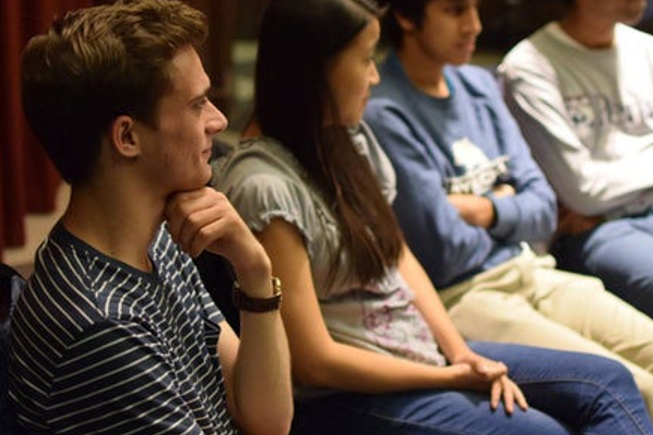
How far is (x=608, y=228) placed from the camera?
3.18 m

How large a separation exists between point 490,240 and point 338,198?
0.62 metres

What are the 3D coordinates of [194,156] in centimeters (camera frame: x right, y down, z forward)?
(-16, -7, 171)

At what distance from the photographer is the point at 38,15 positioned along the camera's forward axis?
4843 mm

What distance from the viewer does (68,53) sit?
5.39 feet

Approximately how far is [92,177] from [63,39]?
0.16m

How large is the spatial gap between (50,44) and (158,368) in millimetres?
391

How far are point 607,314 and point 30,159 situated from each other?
279 centimetres

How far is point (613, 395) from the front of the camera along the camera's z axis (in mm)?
2359

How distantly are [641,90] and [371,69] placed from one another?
1.12m

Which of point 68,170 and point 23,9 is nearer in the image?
point 68,170

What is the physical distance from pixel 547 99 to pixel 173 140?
1665 mm

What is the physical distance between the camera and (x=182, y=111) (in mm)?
1692

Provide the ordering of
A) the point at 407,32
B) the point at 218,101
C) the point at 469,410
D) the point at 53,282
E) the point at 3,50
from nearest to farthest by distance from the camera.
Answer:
the point at 53,282
the point at 469,410
the point at 407,32
the point at 3,50
the point at 218,101

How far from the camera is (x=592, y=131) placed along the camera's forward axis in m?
3.26

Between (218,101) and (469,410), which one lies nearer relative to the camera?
(469,410)

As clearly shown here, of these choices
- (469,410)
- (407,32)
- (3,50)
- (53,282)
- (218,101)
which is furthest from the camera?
(218,101)

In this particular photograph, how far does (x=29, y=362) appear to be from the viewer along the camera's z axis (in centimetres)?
161

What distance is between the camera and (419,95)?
9.54 ft

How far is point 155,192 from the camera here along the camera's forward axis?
1.71 metres

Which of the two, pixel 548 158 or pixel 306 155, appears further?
pixel 548 158

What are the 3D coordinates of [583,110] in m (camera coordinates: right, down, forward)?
(0.59, -0.25, 3.25)

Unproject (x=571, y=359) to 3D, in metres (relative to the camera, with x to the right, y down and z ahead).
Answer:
(0.42, 0.24, 2.43)
